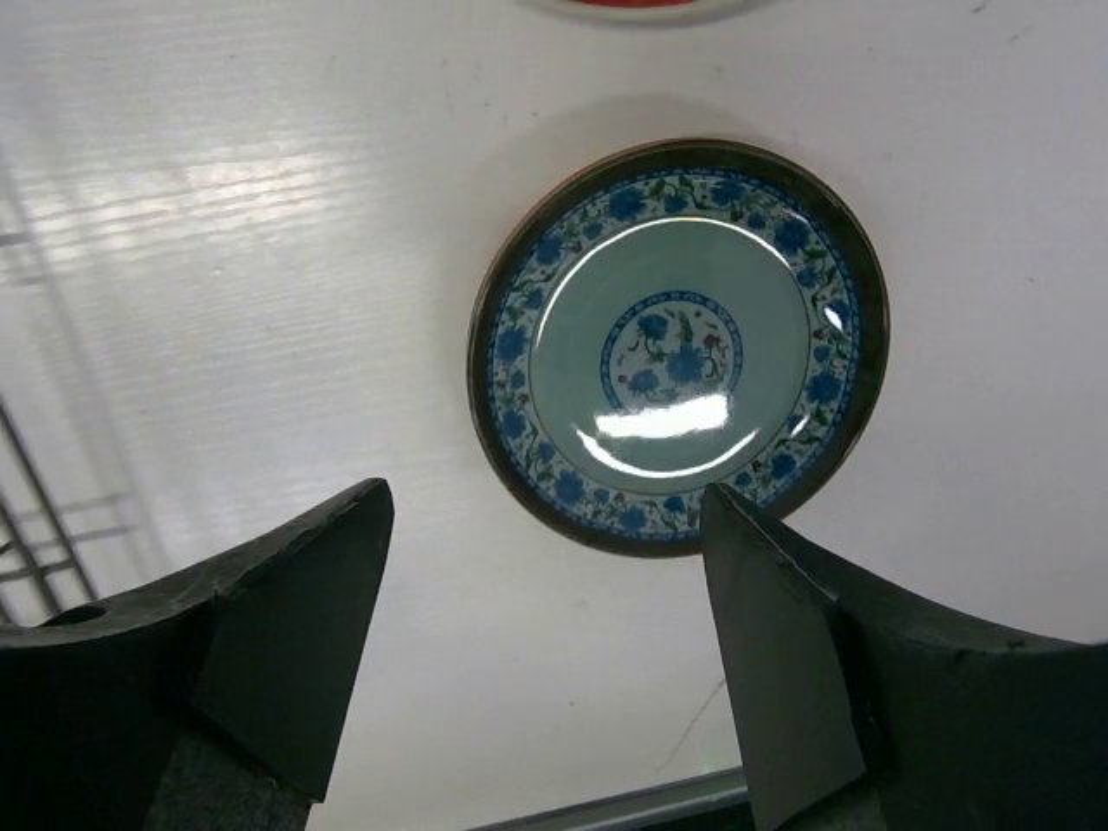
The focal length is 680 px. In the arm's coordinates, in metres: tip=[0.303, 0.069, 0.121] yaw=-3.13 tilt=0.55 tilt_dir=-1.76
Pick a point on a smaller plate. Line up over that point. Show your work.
Smaller plate: pixel (679, 336)
Going straight down, the gripper lands at: (521, 376)
Gap right in the picture: about 0.058 m
Gap up in the picture: about 0.012 m
Picture right, in the arm's axes = (cos(yaw), sin(yaw)) = (cos(-3.13), sin(-3.13)) = (-1.000, -0.012)
Picture up, in the arm's axes = (-sin(yaw), cos(yaw)) = (0.012, -1.000)
Move = gap right * picture right + gap up * picture up = 0.058 * (-1.000, -0.012) + 0.012 * (0.012, -1.000) = (-0.058, -0.013) m
Goal = tip + move = (0.303, 0.069) + (-0.058, -0.013) = (0.245, 0.056) m
Length of the move = sqrt((-0.058)^2 + (-0.013)^2) = 0.059 m
Lined up to begin with (within 0.02 m)? 0.059 >= 0.02, so no
